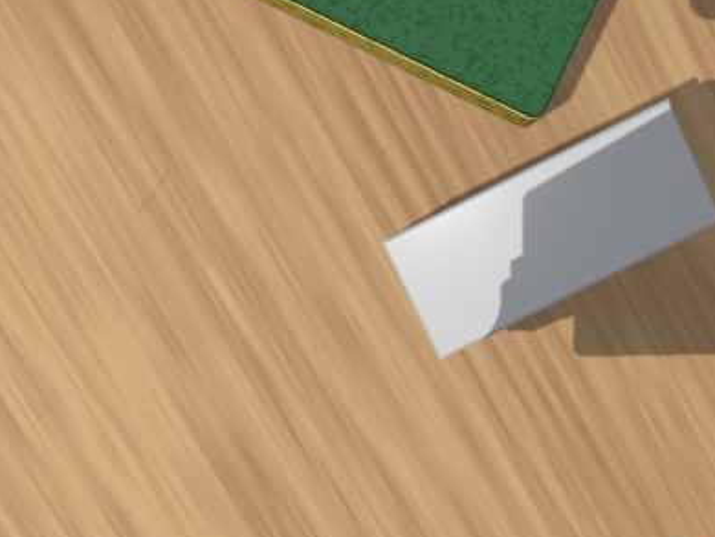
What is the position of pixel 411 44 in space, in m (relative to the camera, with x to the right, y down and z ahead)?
(0.014, -0.055, 0.214)

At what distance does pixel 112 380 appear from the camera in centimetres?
25.4

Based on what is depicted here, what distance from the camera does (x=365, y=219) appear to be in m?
0.25

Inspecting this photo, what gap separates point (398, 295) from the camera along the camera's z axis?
0.25 m

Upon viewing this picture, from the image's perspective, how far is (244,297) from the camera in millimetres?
250

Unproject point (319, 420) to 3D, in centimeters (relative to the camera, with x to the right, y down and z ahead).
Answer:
(-1.1, 4.5, 25.0)

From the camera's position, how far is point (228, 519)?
25.4 centimetres

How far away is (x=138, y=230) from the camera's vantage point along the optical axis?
0.825 ft

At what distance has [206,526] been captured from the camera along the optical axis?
0.26 m

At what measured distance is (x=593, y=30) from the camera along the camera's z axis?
0.24m
